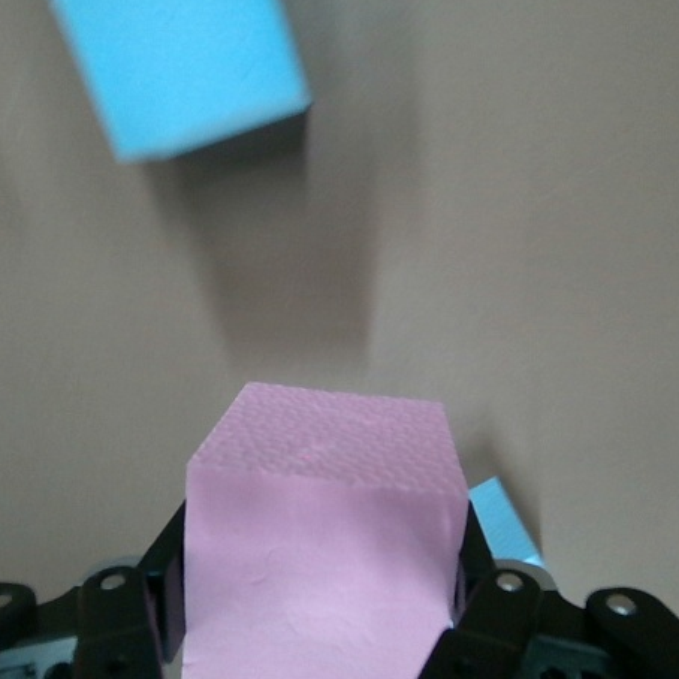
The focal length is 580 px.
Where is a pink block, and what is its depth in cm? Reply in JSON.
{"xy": [320, 543], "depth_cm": 12.5}
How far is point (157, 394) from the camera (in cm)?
26.6
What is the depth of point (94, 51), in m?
0.170
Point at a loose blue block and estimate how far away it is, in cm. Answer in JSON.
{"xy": [171, 51], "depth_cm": 17.1}
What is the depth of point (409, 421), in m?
0.163
